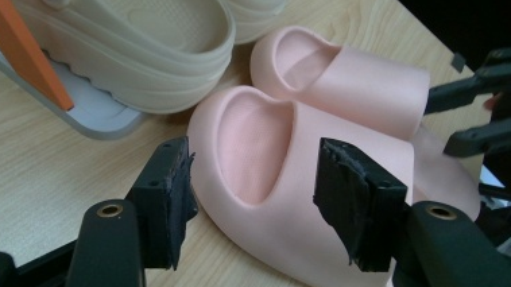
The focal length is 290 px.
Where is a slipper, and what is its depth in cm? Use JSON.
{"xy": [255, 132], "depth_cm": 21.2}
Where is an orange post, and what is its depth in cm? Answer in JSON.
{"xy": [18, 34], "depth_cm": 14.4}
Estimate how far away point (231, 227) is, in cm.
17.4
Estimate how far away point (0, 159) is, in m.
0.163
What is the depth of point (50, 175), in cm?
17.0
